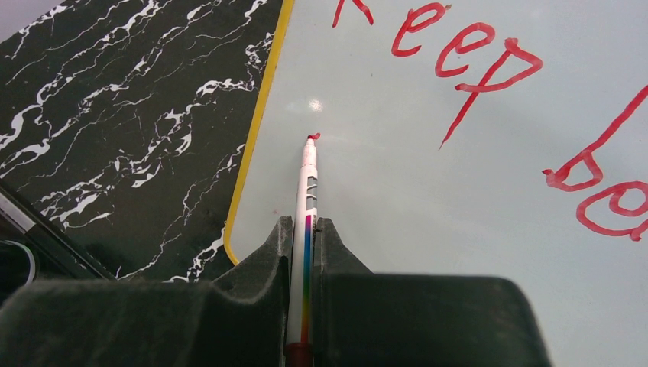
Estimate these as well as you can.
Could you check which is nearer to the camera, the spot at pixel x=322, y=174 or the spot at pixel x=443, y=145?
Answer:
the spot at pixel x=443, y=145
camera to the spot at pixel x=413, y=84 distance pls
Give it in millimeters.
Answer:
166 millimeters
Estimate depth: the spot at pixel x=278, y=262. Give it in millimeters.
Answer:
91 millimeters
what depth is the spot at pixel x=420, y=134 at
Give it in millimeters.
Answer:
172 millimeters
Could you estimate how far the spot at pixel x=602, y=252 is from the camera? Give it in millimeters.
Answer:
154 millimeters
